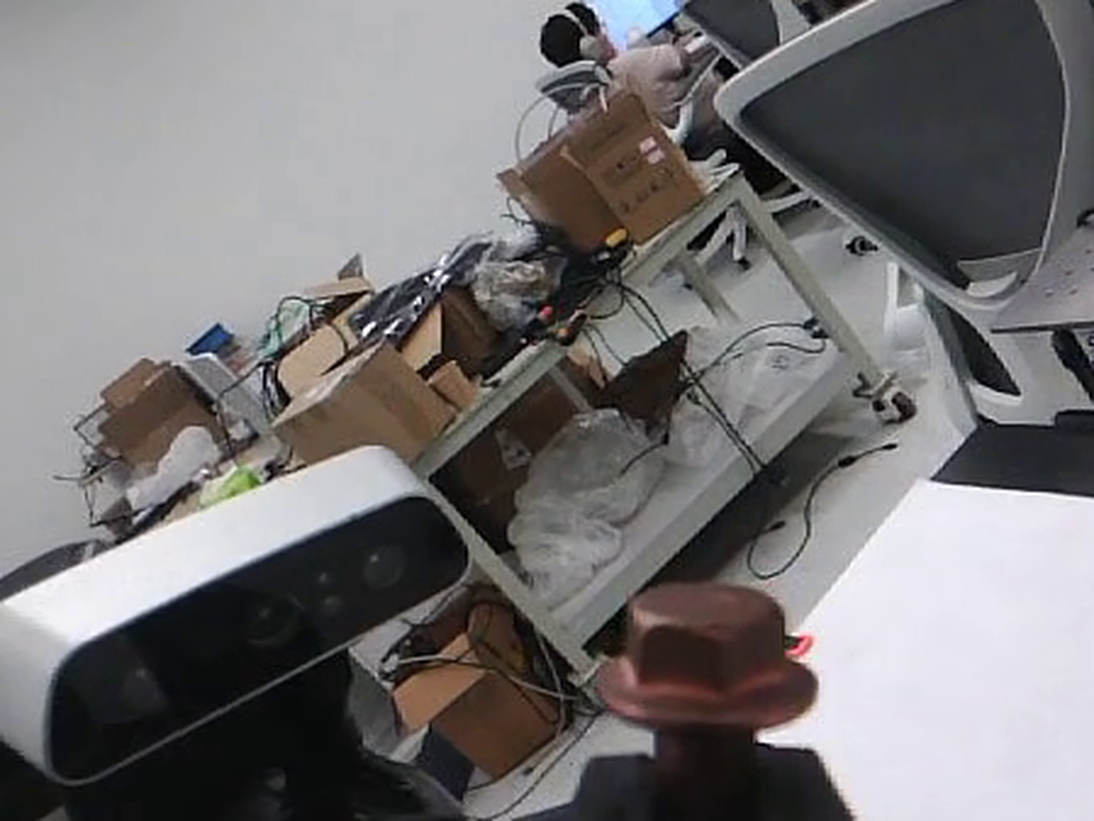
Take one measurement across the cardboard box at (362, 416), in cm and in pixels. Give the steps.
Real span ≈ 19.4 cm
Edge pixels: (324, 379), (407, 461)
Span in the image = √((407 − 324)² + (461 − 379)²) = 117 px
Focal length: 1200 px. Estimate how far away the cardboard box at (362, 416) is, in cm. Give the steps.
Depth = focal length × real span / span in the image = 1200 × 19.4 / 117 = 199.0 cm
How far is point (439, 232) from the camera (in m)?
3.589
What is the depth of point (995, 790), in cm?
58.5
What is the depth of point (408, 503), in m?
0.226
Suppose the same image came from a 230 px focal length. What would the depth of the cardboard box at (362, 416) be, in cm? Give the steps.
Depth = focal length × real span / span in the image = 230 × 19.4 / 117 = 38.1 cm
